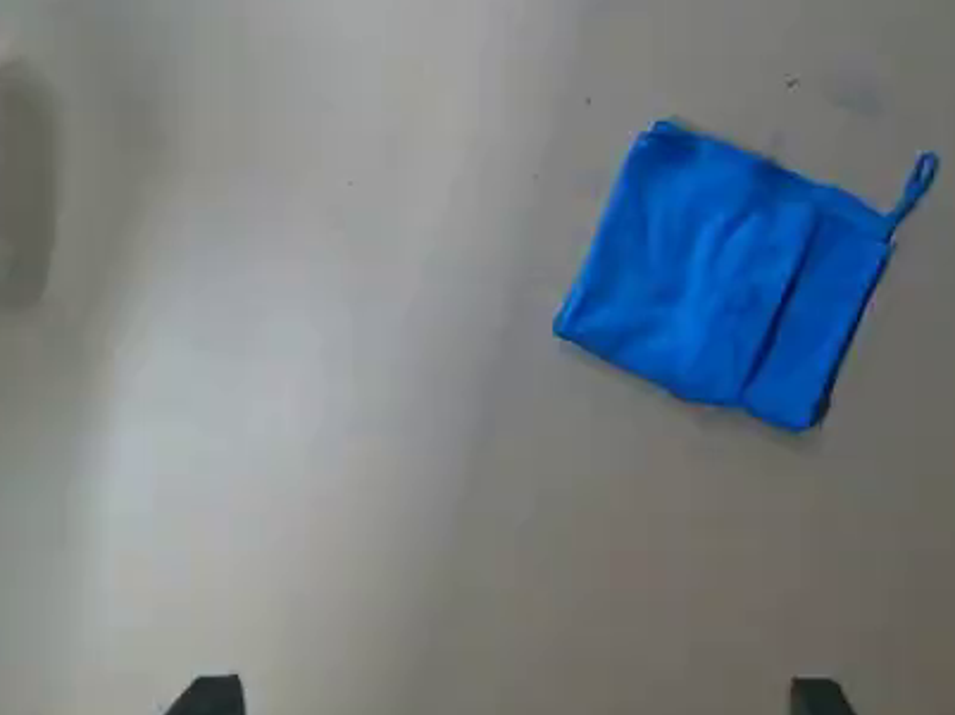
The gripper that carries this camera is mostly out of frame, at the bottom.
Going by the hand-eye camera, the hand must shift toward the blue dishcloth up.
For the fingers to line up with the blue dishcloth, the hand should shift 10.3 centimeters to the right.
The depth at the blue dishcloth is 56.2 centimeters.
